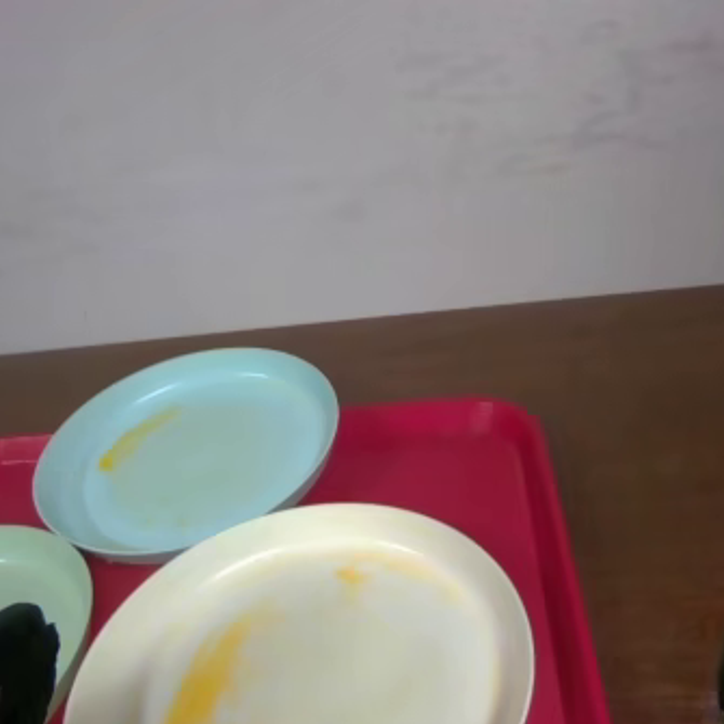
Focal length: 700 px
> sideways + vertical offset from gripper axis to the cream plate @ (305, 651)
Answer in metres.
0.035 metres left / 0.162 metres down.
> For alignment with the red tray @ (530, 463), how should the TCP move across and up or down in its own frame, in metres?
0.082 metres right / 0.134 metres down.
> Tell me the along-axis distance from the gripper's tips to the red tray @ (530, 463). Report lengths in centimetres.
27.3 centimetres.
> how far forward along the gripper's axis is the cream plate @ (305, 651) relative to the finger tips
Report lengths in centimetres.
15.9 centimetres.
